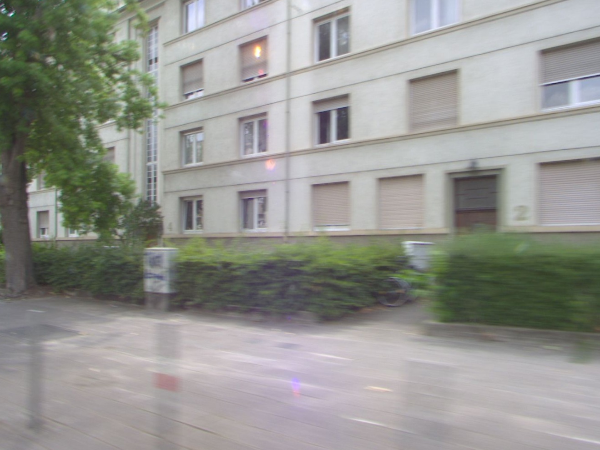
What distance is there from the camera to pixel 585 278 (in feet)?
20.2

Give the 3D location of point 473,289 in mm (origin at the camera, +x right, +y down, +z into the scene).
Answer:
(2564, 921, 6729)

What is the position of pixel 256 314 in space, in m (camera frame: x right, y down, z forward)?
(-0.87, 1.70, 8.72)

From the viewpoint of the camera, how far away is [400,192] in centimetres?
1513

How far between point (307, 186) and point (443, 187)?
5.02 m

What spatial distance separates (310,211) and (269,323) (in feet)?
29.9

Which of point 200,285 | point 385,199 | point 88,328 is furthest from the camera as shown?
point 385,199

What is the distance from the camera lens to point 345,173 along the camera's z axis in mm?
16111

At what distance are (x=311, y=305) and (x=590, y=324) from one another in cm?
409

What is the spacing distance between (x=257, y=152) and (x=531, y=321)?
13.9 meters

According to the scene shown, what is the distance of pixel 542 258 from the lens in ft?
20.8

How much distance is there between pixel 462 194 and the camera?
14324 millimetres

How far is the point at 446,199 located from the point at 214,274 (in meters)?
8.05

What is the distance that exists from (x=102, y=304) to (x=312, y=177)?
351 inches

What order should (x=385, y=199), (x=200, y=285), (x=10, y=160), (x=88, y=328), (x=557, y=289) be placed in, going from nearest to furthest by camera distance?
(x=557, y=289)
(x=88, y=328)
(x=200, y=285)
(x=10, y=160)
(x=385, y=199)

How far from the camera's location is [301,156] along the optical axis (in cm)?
1718

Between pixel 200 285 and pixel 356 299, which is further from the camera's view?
pixel 200 285

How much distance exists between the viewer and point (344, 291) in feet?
27.9

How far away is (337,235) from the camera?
52.9 ft

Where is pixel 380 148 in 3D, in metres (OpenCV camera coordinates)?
(2.69, -2.47, 15.40)

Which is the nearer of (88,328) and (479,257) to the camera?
(479,257)

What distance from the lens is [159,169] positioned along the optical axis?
73.2ft
